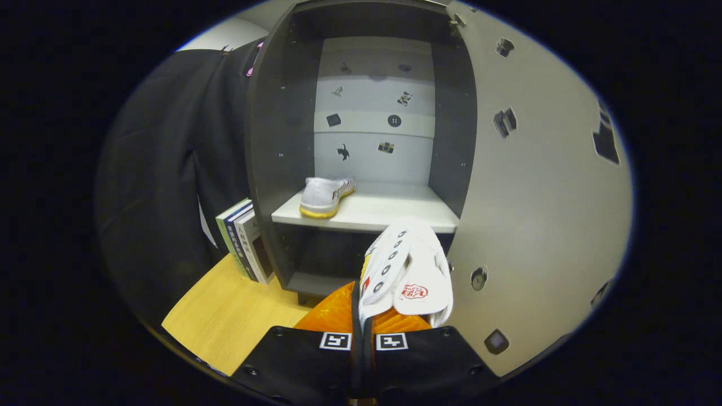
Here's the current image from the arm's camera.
Prompt: Give me the range from the camera to the cabinet @ column 282, row 113.
A. 13.3 centimeters
B. 6.2 centimeters
C. 28.5 centimeters
Response: C

Prompt: Which one is more distant from the lens: the surface at column 335, row 238 or the surface at column 507, row 158?
A. the surface at column 335, row 238
B. the surface at column 507, row 158
Response: A

Prompt: In this image, which is closer: the surface at column 306, row 111 or the surface at column 219, row 170?
A. the surface at column 306, row 111
B. the surface at column 219, row 170
Response: A

Prompt: Camera distance of the surface at column 220, row 220?
A. 36.7 centimeters
B. 69.8 centimeters
C. 19.3 centimeters
Response: A

Prompt: Find the distance between the surface at column 348, row 133 and the camera.
A. 47.9 centimeters
B. 26.1 centimeters
Response: A

Prompt: From the surface at column 335, row 238, how far is the cabinet @ column 282, row 113?
A. 69.2 centimeters
B. 39.9 centimeters
Response: B

